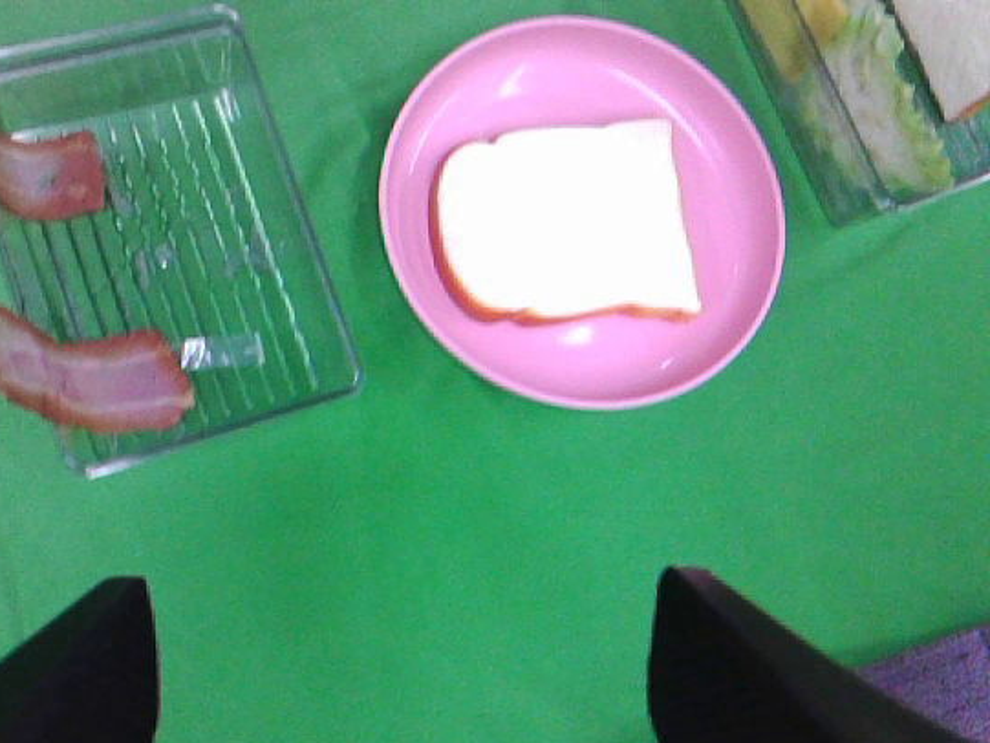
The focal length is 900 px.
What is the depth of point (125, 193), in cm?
44.7
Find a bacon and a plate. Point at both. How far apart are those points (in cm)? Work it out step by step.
Bacon: at (48, 178), depth ≈ 43.8 cm
Plate: at (557, 68), depth ≈ 48.1 cm
Offset in the image plane ≈ 26.2 cm
Depth offset = 48.1 - 43.8 = 4.3 cm
Straight-line distance = √(offset in the image plane² + depth offset²) = √(26.2² + 4.3²) = 26.6 cm
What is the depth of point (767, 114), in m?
0.515
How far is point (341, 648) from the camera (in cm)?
42.7
